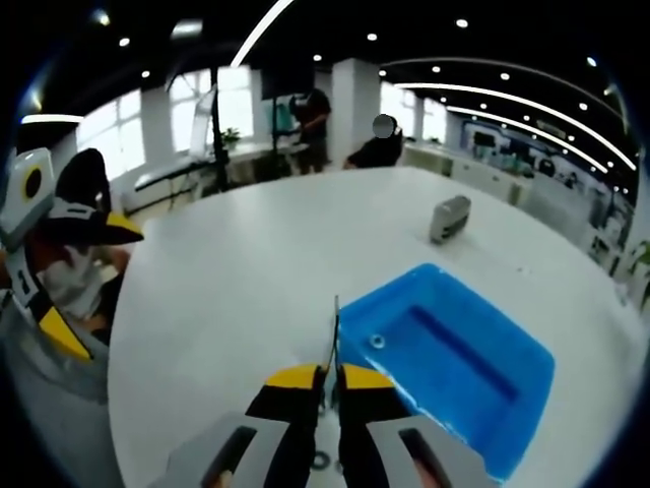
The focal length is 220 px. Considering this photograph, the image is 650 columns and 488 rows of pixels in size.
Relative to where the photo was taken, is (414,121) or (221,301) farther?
(414,121)

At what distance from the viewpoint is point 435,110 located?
170.11 inches

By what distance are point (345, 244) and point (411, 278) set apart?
6.16 inches

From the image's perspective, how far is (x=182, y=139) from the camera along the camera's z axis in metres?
2.716

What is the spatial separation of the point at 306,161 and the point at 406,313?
2.260 metres

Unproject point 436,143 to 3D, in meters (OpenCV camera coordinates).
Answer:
(2.562, -2.702, 4.093)

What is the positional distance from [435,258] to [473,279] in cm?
7.0

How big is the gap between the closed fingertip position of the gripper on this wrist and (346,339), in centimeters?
1.4

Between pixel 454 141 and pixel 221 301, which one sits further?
pixel 454 141

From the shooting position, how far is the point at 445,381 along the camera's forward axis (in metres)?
0.143

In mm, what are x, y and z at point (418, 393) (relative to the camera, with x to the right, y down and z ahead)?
(74, 111, 138)

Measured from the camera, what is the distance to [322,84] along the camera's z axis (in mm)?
3297

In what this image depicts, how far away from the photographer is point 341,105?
9.826ft

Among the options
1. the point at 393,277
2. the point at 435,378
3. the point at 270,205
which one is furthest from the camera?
the point at 270,205

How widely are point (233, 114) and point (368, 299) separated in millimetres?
4211

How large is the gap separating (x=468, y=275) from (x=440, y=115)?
6460 millimetres

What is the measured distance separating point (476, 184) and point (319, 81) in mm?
3545

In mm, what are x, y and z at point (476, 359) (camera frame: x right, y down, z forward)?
(144, 98, 153)

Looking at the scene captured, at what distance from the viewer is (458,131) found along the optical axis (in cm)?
462.9

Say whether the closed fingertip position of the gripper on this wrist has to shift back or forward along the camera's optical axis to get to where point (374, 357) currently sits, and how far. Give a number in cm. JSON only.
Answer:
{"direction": "forward", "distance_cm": 4.6}

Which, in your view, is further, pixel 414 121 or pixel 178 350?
pixel 414 121

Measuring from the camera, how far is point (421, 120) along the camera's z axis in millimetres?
4460

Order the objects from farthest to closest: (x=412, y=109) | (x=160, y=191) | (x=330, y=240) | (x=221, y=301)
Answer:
(x=412, y=109) → (x=160, y=191) → (x=330, y=240) → (x=221, y=301)

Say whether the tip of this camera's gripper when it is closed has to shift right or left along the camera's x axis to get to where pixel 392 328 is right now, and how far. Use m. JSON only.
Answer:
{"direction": "right", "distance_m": 0.059}

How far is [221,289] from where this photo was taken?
0.792 ft

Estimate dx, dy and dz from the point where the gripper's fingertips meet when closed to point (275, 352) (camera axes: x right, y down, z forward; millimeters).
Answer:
(-51, 23, 50)

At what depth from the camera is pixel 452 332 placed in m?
0.179
